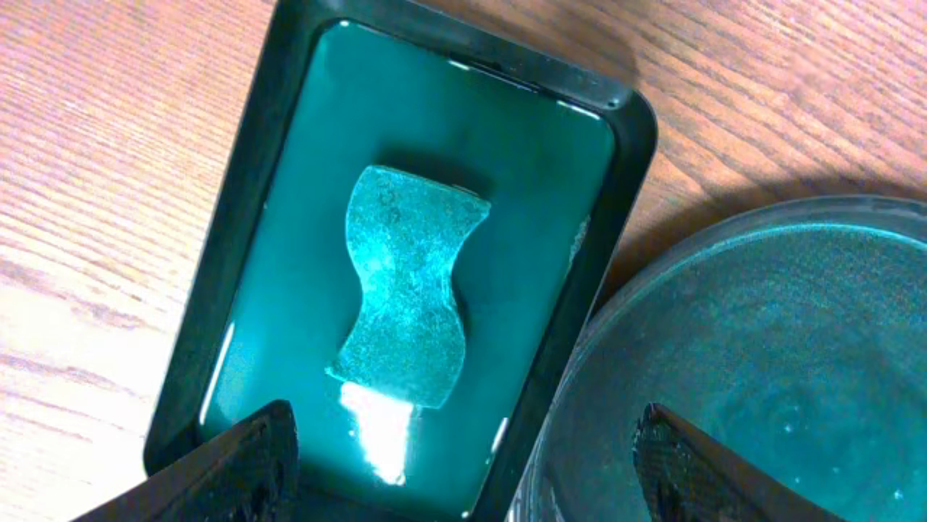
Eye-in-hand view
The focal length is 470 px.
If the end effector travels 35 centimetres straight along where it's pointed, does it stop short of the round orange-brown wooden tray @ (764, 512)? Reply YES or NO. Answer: No round orange-brown wooden tray visible.
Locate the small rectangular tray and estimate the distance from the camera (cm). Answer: (217, 290), 24.3 centimetres
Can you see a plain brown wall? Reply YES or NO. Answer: NO.
